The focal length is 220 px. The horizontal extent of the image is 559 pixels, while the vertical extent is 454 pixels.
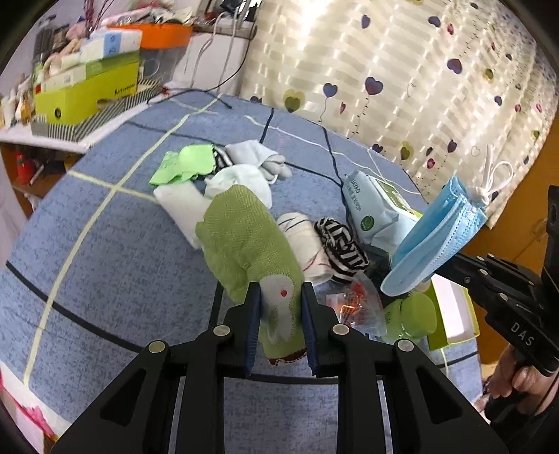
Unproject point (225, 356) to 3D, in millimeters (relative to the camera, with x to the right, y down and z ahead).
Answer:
(-19, 45, 69)

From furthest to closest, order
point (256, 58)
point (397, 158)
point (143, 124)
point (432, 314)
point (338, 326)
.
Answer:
point (397, 158) → point (256, 58) → point (143, 124) → point (432, 314) → point (338, 326)

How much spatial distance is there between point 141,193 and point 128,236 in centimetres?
6.4

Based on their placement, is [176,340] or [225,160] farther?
[225,160]

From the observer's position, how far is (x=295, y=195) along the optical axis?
0.317m

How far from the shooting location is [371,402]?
4.2 cm

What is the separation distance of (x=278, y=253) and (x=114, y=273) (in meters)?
0.157

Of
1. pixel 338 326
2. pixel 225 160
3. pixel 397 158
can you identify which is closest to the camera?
pixel 338 326

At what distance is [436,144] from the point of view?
0.623 meters

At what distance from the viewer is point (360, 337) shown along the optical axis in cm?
7.2

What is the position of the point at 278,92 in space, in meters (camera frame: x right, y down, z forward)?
(0.002, -0.429, 0.547)

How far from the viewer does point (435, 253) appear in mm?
97

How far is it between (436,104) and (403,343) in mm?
841

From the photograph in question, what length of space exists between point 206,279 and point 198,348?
12.8cm

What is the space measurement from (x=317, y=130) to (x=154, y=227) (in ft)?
1.673

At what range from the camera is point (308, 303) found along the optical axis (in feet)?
0.321

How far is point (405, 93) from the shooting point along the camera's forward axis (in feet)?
1.620

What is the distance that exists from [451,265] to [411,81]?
0.686 meters

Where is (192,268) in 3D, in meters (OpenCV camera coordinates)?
(-0.081, 0.032, 0.190)

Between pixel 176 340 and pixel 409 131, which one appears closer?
pixel 176 340

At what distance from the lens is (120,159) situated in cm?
23.6

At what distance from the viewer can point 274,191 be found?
306 mm

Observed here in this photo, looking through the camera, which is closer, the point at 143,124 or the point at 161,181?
the point at 161,181
